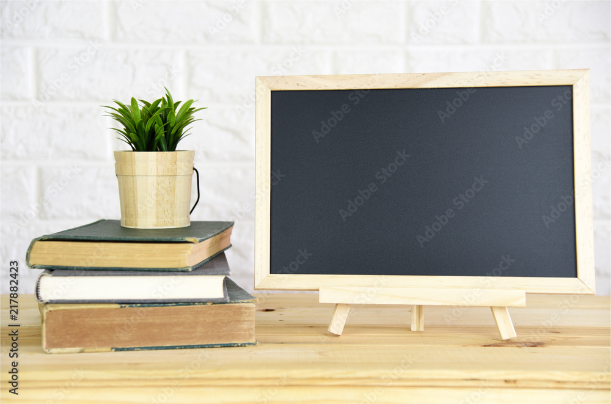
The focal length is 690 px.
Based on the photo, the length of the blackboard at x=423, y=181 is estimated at 11.3 inches.
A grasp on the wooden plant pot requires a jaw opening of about 3.1 inches.
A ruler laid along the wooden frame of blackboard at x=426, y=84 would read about 12.4 inches.
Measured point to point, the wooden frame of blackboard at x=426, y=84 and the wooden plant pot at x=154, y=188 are 11.1 inches apart.
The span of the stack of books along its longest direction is 7.7 inches.
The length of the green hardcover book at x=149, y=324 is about 7.4 inches.
